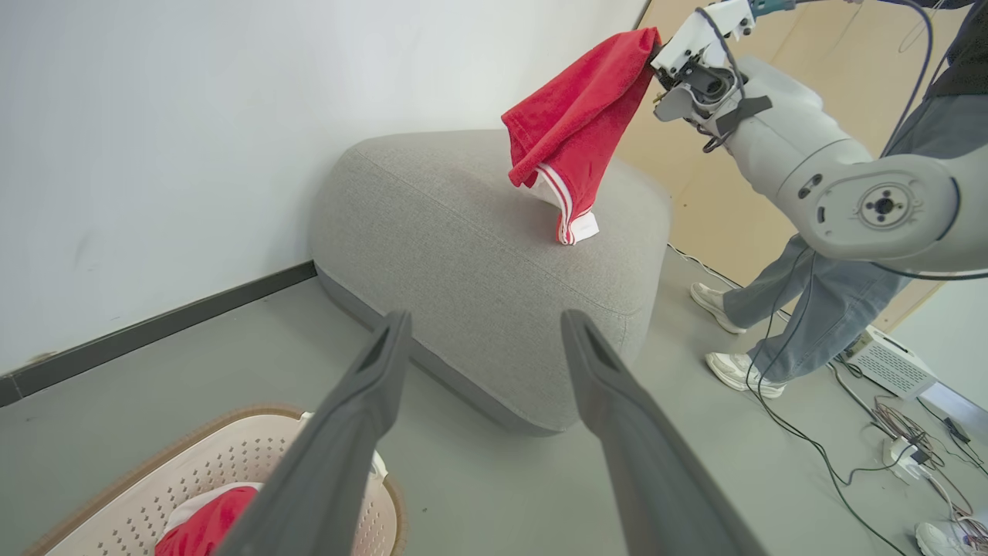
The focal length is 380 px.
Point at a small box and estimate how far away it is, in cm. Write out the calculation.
Pixel: (888, 363)
Opposite edges: (879, 384), (904, 346)
Apparent size = √((904 - 879)² + (384 - 346)²) = 45 px
Actual size ≈ 17.2 cm
Distance from the camera = focal length · actual size / apparent size = 380 · 17.2 / 45 = 145.2 cm
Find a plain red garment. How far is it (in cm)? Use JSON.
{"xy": [575, 124], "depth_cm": 42.8}
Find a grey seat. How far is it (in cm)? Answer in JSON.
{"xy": [478, 232], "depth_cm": 52.7}
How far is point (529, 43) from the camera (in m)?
0.98
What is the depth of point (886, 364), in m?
1.37
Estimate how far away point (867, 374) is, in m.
1.41
